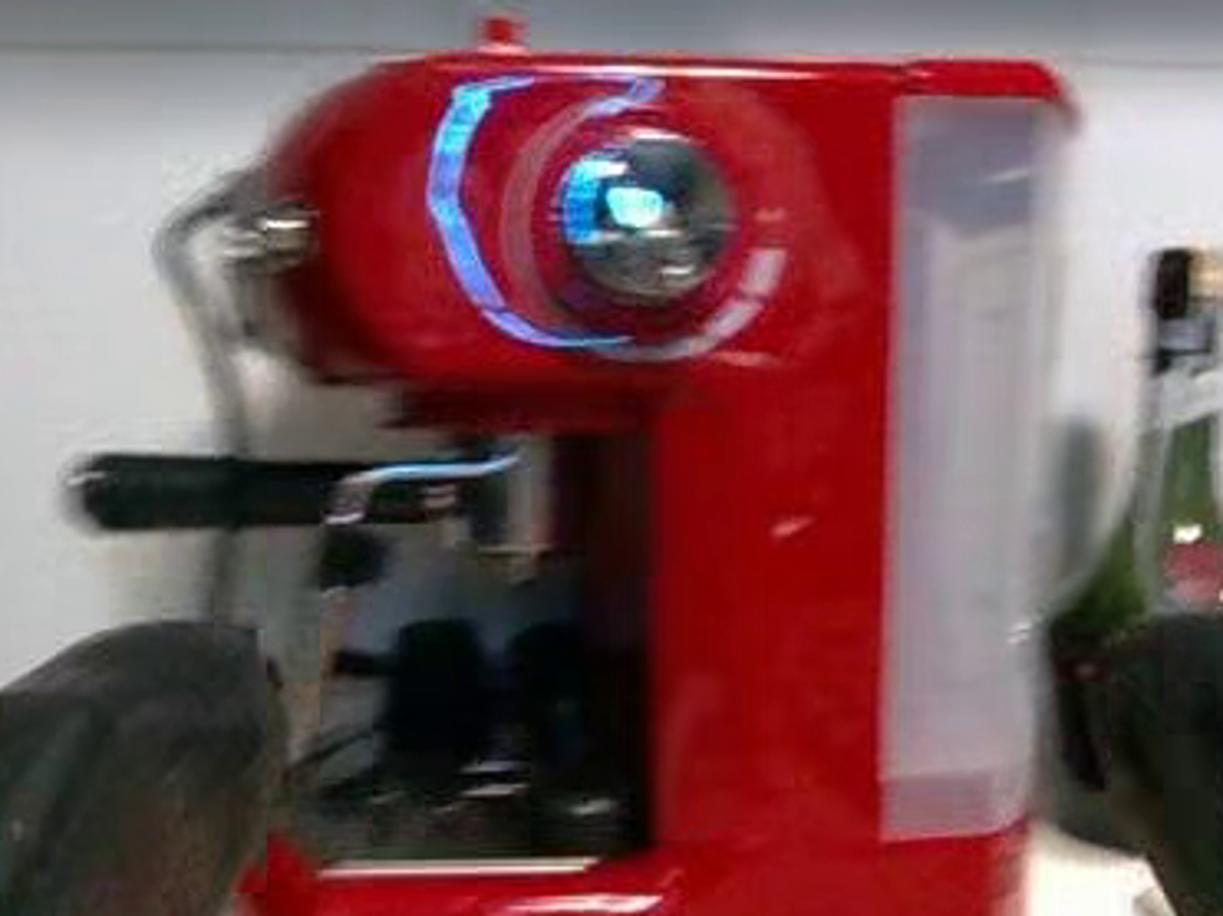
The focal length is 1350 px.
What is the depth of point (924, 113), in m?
0.382
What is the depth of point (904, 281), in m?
0.387
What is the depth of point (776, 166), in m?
0.376
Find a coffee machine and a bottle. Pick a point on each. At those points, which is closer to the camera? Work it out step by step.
Coffee machine: pixel (703, 311), depth ≈ 37.6 cm
Bottle: pixel (1171, 555), depth ≈ 51.7 cm
Depths: 37.6 < 51.7
Answer: coffee machine
